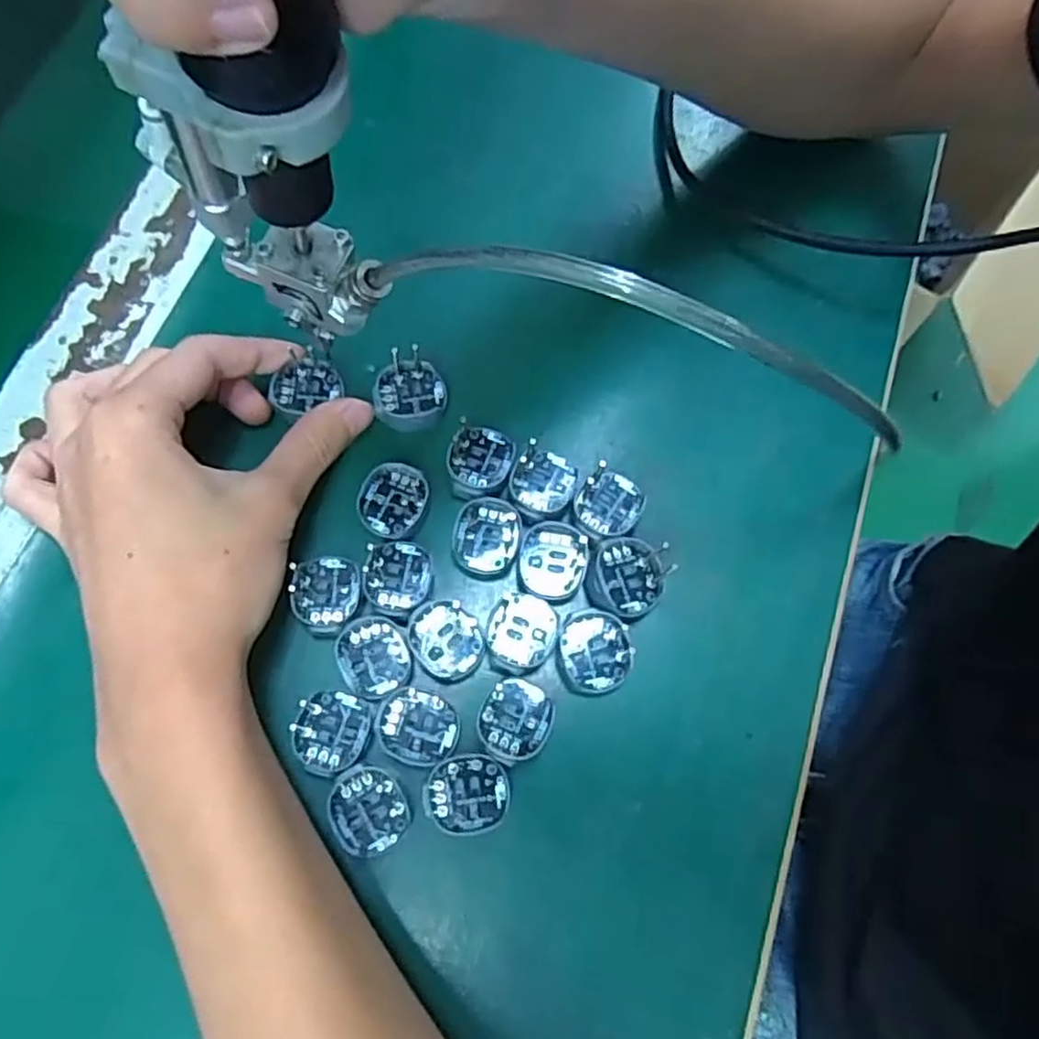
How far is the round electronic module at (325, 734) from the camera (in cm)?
24.8
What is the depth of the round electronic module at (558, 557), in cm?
26.8
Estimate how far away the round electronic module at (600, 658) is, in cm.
25.6
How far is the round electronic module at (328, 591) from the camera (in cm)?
26.4
